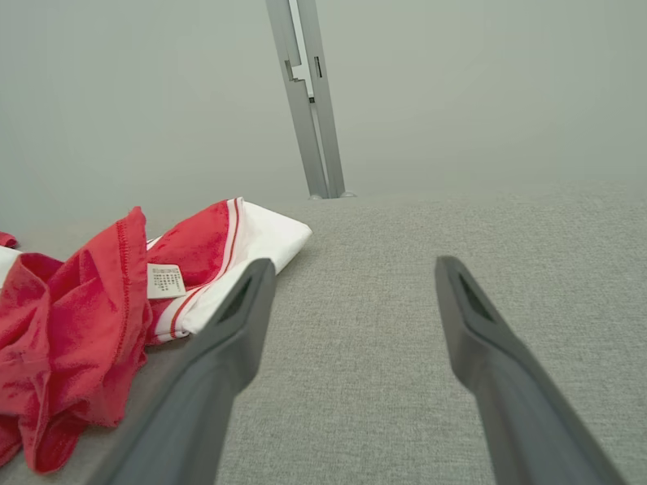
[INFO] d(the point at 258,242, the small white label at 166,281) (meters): 0.08
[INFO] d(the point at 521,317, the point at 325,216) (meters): 0.24
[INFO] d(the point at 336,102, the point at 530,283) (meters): 0.54
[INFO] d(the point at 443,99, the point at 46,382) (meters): 0.67
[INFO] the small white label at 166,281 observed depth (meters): 0.30
